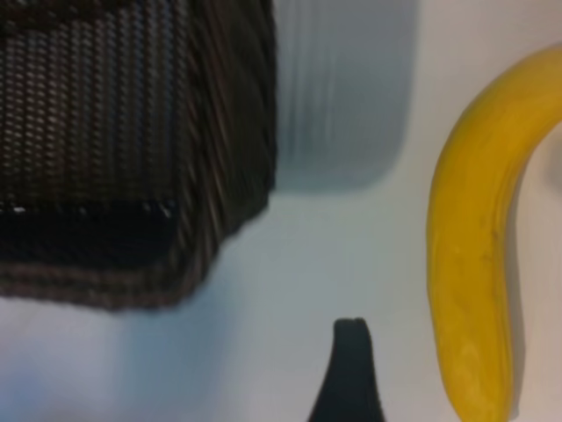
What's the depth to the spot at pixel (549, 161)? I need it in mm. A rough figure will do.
~238 mm
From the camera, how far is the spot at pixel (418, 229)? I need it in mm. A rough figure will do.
~260 mm
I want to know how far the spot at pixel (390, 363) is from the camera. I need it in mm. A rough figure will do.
~253 mm
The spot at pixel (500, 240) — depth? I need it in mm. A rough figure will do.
~234 mm
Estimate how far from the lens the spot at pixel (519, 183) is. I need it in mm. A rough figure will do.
~242 mm
